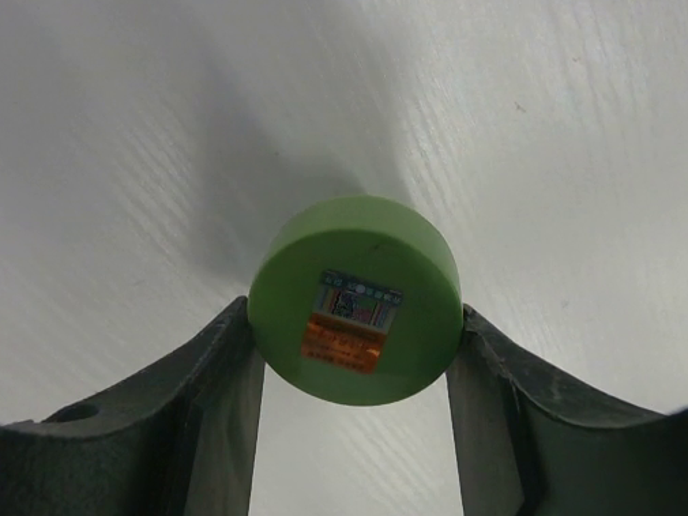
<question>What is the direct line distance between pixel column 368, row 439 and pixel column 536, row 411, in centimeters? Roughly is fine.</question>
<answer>Straight line: 13 centimeters.</answer>
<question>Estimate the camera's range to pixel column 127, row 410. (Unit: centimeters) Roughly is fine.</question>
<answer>Somewhere near 8 centimeters.</answer>
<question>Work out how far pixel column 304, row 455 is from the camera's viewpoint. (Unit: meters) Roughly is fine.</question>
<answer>Somewhere near 0.20 meters.</answer>
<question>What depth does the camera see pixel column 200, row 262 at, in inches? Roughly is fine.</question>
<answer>It's 6 inches away.</answer>
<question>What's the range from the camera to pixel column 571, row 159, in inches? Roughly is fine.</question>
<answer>I'd say 6 inches.</answer>
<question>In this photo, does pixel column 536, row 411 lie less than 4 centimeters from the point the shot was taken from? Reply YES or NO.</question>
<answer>NO</answer>
